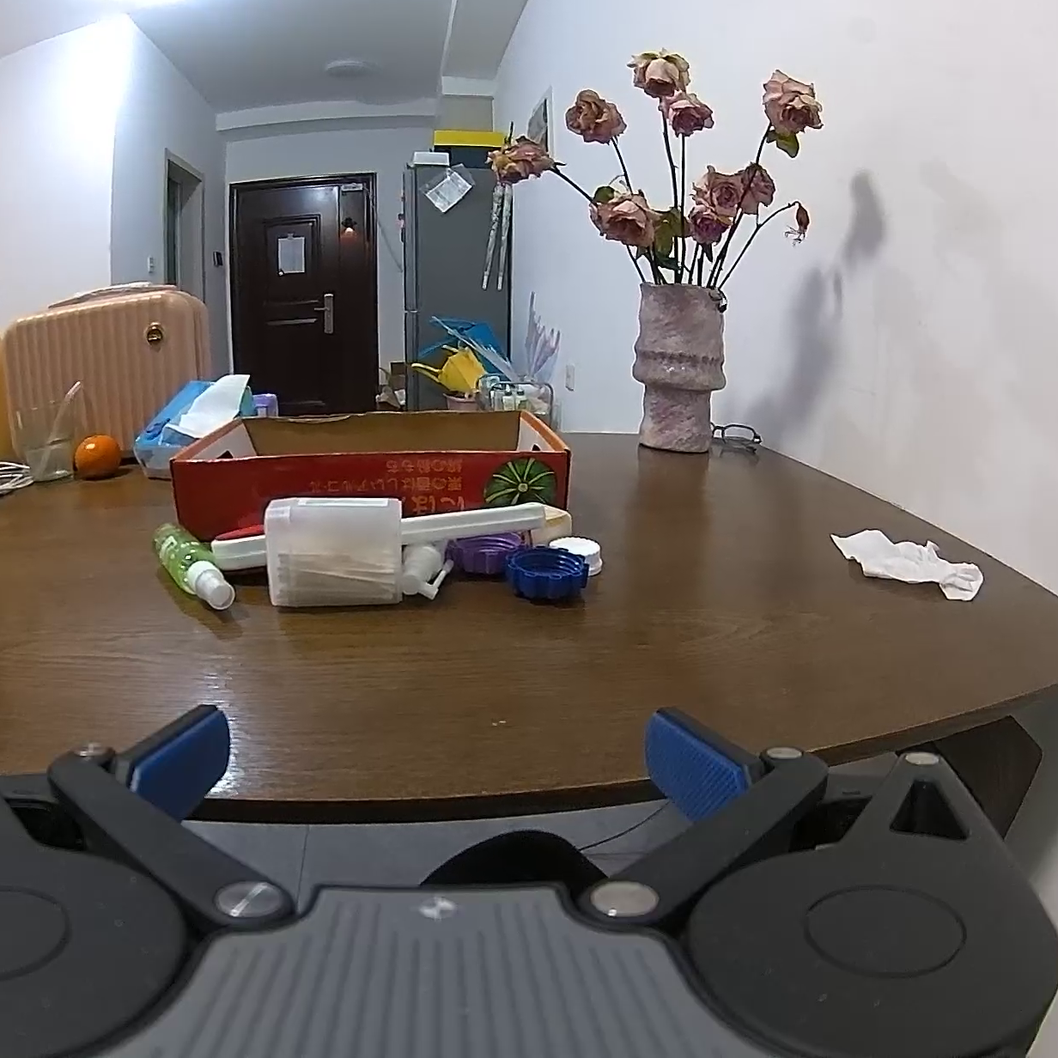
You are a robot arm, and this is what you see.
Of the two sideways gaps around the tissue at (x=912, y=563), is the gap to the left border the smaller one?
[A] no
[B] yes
[A] no

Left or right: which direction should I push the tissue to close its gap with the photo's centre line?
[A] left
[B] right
[A] left

